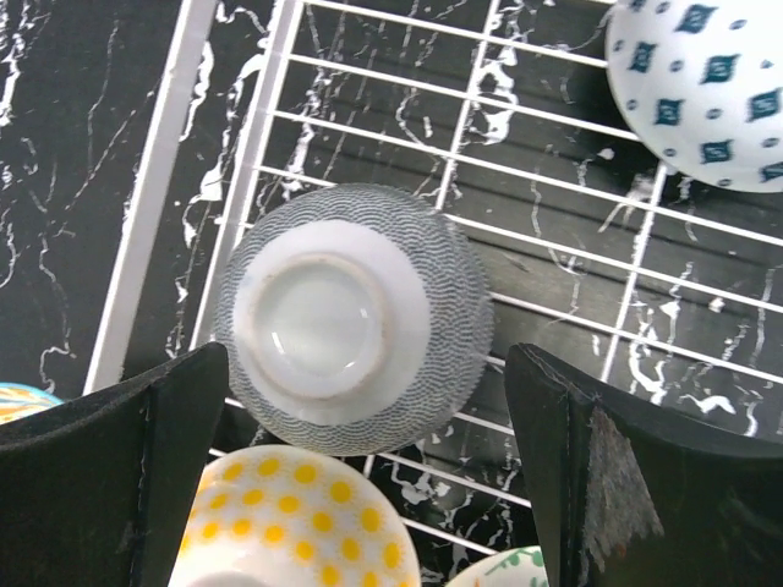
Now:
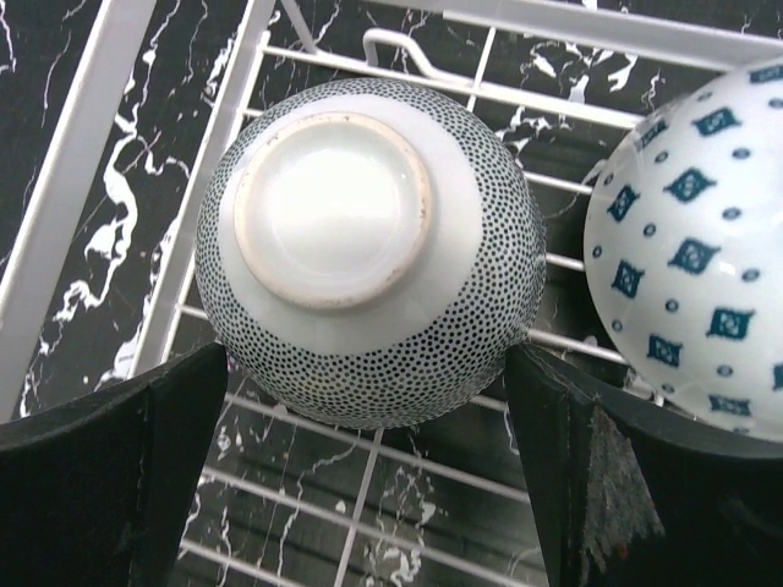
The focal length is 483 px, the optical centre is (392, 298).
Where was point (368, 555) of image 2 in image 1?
hidden
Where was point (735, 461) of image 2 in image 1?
on the gripper
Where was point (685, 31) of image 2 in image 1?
out of view
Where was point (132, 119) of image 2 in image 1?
out of view
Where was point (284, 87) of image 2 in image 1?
out of view
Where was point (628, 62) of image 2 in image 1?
out of view
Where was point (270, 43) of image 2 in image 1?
out of view
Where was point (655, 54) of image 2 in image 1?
out of view
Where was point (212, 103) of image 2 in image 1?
out of view
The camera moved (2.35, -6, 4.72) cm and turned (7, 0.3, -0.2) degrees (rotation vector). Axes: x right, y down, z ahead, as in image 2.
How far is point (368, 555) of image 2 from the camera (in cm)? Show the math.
In image 1: hidden, so can't triangulate
Depth by eye ≈ 20.0 cm
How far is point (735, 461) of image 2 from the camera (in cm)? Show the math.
In image 1: it moves with the camera, so can't triangulate
Depth by eye ≈ 5.4 cm
